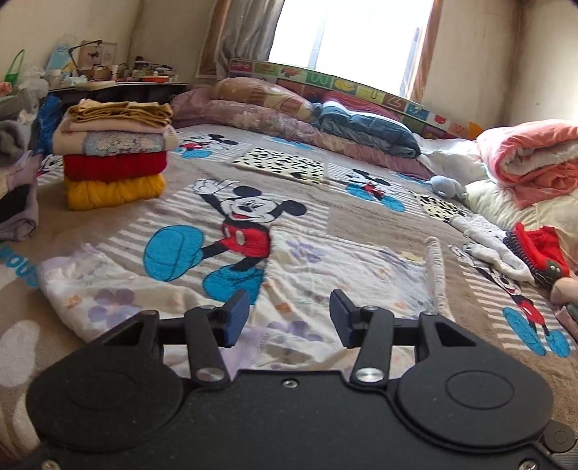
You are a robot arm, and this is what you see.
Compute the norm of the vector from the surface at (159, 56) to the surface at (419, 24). ~1.96 meters
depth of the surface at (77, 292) ~0.20 meters
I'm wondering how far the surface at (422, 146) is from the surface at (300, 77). ~0.88 meters
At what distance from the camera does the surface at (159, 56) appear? ~1.56 meters
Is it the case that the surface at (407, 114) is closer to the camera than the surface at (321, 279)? no
